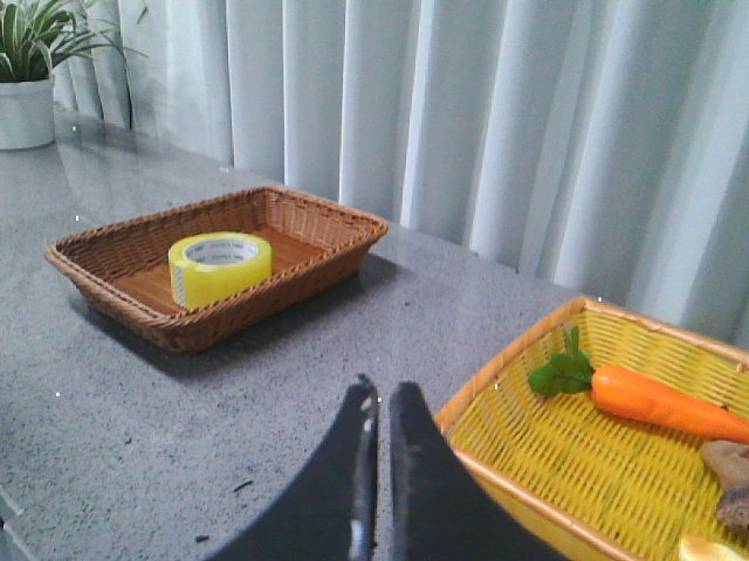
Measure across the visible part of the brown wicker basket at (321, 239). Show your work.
Real size ≈ 34.3 cm
Edge pixels: (91, 304), (387, 227)
Size in pixels = √((387 − 91)² + (304 − 227)²) = 306 px
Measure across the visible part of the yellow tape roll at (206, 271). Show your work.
Real size ≈ 10.8 cm
Edge pixels: (171, 276), (272, 256)
Size in pixels = √((272 − 171)² + (276 − 256)²) = 103 px
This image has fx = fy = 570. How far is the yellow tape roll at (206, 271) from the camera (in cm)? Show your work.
Depth = focal length × real size / size in pixels = 570 × 10.8 / 103 = 59.8 cm
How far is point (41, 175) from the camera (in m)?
1.025
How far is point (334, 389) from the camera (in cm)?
53.4
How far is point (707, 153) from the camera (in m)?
0.627
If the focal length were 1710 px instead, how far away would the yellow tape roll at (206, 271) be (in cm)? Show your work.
Depth = focal length × real size / size in pixels = 1710 × 10.8 / 103 = 179.3 cm
